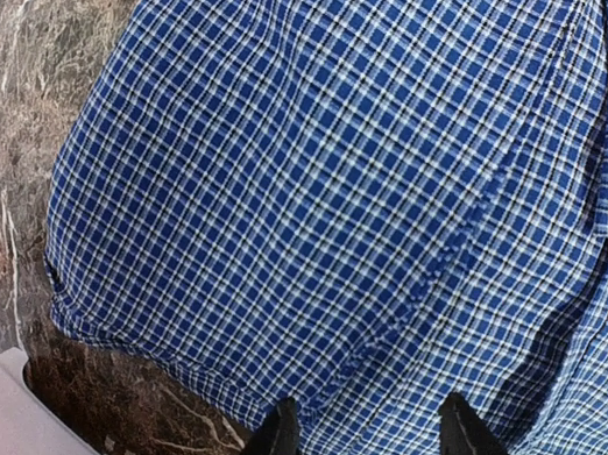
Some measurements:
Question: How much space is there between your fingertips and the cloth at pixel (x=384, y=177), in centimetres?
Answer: 6.6

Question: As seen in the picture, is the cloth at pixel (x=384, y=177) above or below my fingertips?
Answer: above

